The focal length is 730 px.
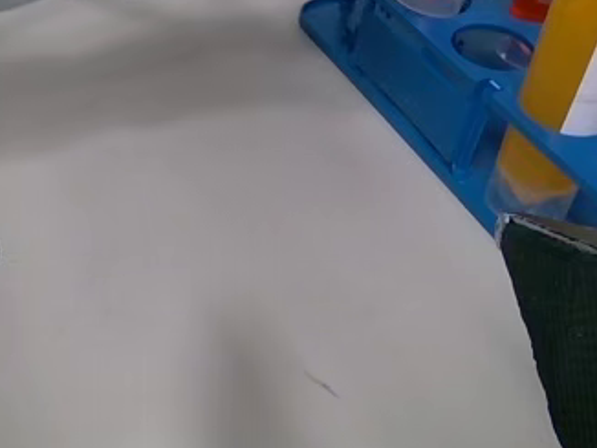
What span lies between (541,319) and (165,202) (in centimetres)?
16.3

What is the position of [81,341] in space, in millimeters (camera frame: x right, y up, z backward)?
(-61, -33, -197)

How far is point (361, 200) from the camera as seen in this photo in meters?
0.257

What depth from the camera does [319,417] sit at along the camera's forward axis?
19.5 centimetres

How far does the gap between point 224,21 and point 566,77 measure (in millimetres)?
156

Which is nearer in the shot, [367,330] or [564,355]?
[564,355]

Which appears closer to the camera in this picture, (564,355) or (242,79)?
(564,355)

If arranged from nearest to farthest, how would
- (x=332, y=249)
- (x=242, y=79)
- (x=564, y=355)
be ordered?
(x=564, y=355)
(x=332, y=249)
(x=242, y=79)

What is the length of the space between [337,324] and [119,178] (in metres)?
0.089

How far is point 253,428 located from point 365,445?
2.9 centimetres

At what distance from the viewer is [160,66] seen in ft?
0.957

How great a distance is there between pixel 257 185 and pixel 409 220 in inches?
2.06

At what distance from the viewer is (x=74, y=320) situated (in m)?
0.201

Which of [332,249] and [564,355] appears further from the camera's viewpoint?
[332,249]

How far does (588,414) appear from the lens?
3.38 inches

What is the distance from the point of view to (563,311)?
0.090 metres

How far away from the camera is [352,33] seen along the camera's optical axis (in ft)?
1.013

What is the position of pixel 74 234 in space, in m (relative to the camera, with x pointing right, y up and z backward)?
(-0.071, -0.004, -0.223)

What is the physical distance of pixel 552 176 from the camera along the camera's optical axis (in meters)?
0.236

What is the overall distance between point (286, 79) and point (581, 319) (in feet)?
0.743

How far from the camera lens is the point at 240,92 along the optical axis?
0.289 m

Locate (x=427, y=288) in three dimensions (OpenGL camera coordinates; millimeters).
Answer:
(38, -20, -233)

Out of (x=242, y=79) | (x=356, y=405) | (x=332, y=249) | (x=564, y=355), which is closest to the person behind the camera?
(x=564, y=355)
